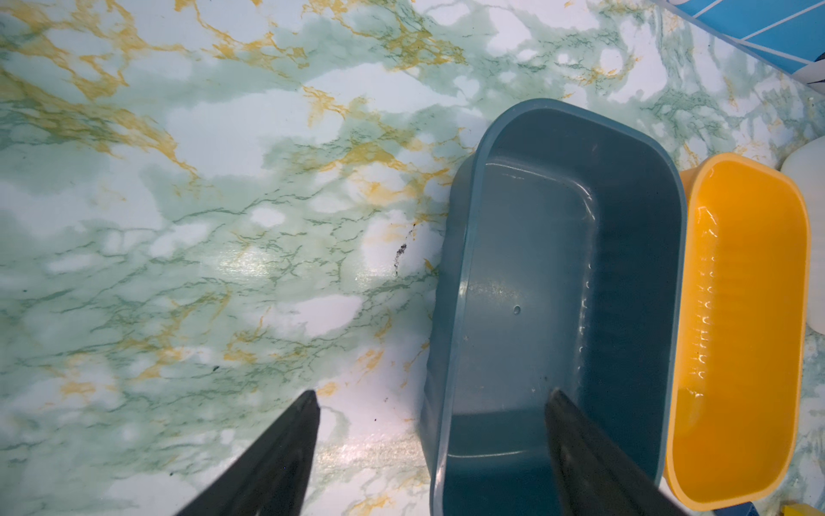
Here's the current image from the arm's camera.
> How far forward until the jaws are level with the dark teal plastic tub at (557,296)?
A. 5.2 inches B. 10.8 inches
A.
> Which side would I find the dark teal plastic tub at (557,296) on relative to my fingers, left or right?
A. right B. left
A.
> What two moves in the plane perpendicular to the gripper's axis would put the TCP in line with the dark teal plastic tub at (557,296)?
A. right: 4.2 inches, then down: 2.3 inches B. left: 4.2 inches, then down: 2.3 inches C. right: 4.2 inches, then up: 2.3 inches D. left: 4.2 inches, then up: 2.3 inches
A.
